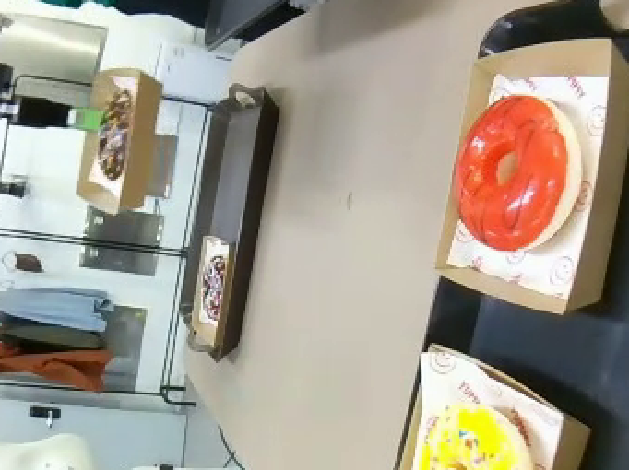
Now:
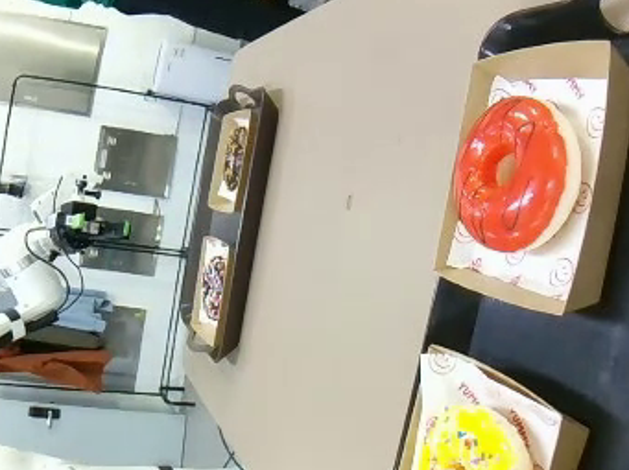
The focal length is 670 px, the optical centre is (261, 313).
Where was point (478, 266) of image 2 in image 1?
[479, 265]
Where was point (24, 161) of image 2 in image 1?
[25, 161]
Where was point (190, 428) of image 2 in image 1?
[191, 428]
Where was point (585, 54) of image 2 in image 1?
[586, 52]
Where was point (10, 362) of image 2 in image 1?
[10, 361]
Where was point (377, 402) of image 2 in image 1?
[377, 402]
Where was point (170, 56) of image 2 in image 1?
[170, 56]
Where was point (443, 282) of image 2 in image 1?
[444, 281]
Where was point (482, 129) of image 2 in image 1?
[482, 128]
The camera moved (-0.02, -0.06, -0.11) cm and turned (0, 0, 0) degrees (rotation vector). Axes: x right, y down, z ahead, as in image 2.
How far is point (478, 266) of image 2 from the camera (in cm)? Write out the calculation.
Match in image 1: (479, 265)
Lens distortion: too large to triangulate
Depth by eye: about 37.8 cm
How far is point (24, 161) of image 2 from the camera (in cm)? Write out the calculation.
Match in image 1: (25, 161)
Lens distortion: too large to triangulate
Depth by eye: about 398.0 cm
